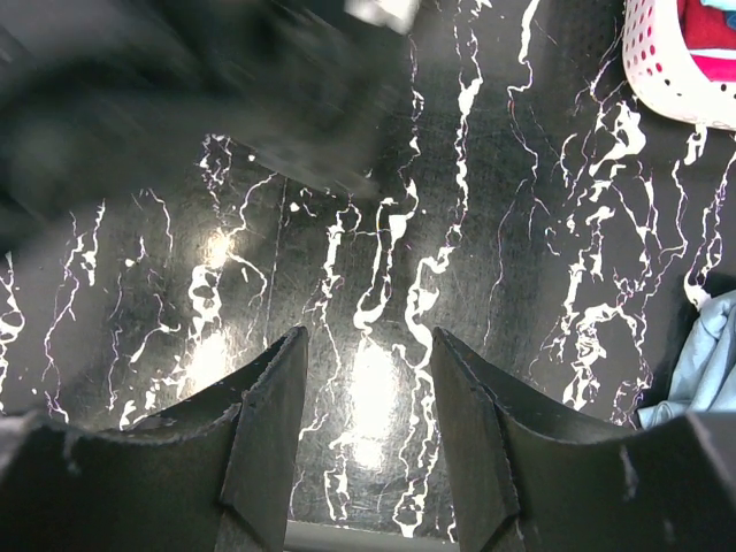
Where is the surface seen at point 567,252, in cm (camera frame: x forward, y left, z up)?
(34.8, -15.1, 2.2)

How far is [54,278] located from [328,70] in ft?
0.963

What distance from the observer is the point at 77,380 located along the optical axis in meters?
0.358

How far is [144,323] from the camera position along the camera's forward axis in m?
0.353

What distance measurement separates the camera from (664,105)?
1.011 ft

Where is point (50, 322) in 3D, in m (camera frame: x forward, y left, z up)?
(0.353, 0.256, -0.033)

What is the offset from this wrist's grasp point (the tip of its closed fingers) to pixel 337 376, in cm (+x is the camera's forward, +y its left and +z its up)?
(20.9, 2.6, -5.7)

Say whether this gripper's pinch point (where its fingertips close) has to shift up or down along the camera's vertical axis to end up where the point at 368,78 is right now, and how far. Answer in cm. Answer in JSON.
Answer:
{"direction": "up", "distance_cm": 11.9}

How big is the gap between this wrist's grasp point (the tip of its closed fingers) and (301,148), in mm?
121

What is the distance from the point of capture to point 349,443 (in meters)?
0.364

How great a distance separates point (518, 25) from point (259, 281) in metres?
0.272

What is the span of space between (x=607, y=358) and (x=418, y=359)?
152 millimetres

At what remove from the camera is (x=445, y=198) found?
0.343m

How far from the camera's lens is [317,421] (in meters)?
0.362

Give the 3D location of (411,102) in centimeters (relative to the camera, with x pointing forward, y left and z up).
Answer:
(33.6, -2.9, 13.3)

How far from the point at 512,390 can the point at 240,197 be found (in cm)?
29.5

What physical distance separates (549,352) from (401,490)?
164 millimetres

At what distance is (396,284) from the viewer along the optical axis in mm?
350

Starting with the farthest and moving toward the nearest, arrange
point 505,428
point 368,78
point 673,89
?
point 673,89
point 368,78
point 505,428

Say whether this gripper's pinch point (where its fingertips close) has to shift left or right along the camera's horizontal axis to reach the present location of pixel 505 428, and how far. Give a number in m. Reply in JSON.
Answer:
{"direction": "right", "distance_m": 0.023}

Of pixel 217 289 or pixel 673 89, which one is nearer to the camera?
pixel 673 89

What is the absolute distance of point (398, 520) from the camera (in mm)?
372

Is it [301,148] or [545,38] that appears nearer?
[301,148]

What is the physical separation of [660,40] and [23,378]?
20.11 inches

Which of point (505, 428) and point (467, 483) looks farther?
point (467, 483)

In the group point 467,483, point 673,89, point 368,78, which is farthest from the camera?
point 673,89

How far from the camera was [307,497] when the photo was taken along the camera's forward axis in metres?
0.369
